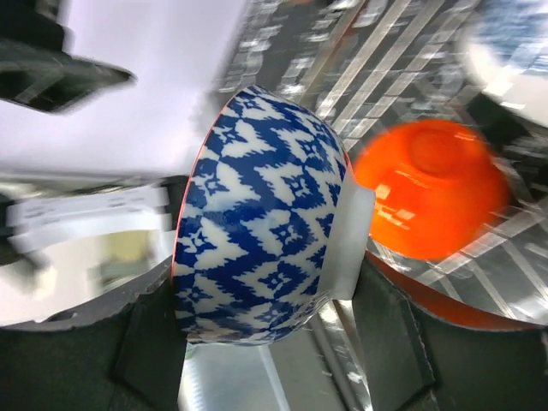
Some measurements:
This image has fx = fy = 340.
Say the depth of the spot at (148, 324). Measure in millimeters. About 86 millimeters.
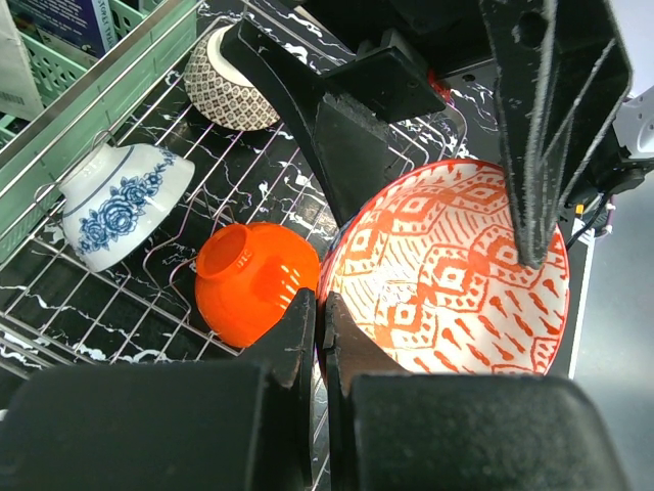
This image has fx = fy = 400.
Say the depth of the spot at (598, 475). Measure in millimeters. About 29 millimeters.
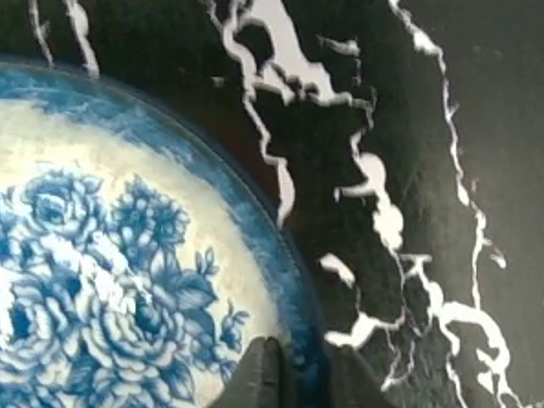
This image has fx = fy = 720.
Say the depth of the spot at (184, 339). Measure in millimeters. About 147 millimeters.
